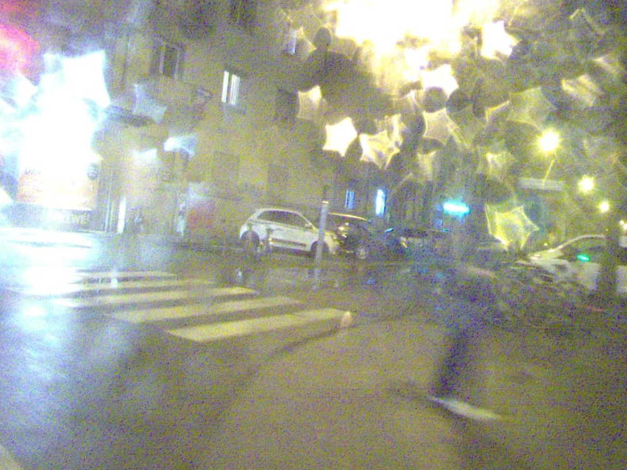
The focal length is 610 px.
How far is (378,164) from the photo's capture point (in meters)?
38.9

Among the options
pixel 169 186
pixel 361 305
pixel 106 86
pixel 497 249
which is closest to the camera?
pixel 497 249

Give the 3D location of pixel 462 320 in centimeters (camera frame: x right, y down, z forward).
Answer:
(121, 66, 491)

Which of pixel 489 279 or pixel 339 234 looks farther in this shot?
pixel 339 234

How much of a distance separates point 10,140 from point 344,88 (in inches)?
720

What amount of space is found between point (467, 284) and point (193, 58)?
20.4 metres

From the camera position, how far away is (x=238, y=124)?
26.1 metres

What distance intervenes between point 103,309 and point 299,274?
6.59 metres

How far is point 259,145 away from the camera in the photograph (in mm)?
27594

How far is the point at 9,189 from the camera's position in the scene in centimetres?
1744

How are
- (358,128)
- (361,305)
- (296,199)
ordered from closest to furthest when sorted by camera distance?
1. (361,305)
2. (296,199)
3. (358,128)

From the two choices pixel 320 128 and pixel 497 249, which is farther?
pixel 320 128

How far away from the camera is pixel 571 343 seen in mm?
8843

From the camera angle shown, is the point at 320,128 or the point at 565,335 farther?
the point at 320,128

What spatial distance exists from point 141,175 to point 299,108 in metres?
10.7

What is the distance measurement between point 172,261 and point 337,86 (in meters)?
19.2

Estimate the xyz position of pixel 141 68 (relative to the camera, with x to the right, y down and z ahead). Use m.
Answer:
(-5.83, -5.43, 21.11)

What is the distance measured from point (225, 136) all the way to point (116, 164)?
5800 millimetres

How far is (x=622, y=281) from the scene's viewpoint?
15.0 metres

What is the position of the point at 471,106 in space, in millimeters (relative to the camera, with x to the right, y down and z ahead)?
(14566, -11462, 55520)

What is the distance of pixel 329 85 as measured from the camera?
102ft

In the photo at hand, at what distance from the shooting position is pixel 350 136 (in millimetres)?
35133

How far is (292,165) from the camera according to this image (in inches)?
1186
